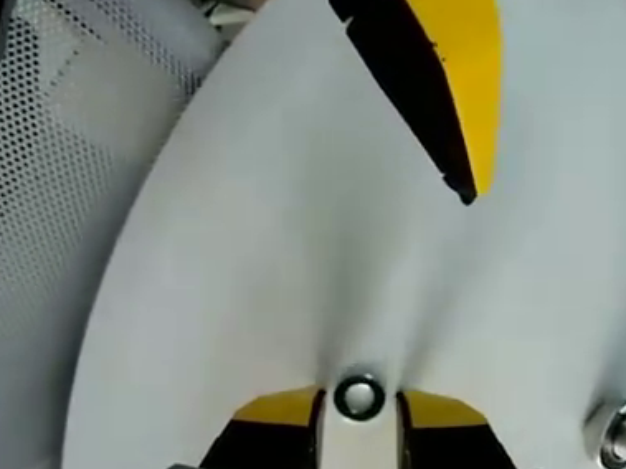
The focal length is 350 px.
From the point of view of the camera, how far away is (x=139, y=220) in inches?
5.87

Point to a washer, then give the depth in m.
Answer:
[360,397], 0.119 m

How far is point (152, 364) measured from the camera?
132 millimetres

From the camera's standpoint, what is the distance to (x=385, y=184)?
0.14m

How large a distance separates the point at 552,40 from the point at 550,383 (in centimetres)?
19.1

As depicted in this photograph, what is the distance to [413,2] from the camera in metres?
0.05

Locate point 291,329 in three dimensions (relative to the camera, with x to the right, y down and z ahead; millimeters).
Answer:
(-8, 36, 129)

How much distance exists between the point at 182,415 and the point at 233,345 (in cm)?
4.0

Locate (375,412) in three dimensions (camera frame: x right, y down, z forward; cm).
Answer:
(2.2, 6.6, 11.7)

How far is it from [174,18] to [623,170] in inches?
9.67

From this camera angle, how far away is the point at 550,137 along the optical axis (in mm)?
136

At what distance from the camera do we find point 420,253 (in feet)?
0.43

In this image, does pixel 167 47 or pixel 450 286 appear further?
pixel 167 47

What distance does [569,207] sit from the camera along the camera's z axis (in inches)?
5.00

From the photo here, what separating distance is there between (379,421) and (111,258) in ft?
0.45

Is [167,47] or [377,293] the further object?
[167,47]

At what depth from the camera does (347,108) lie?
150 millimetres
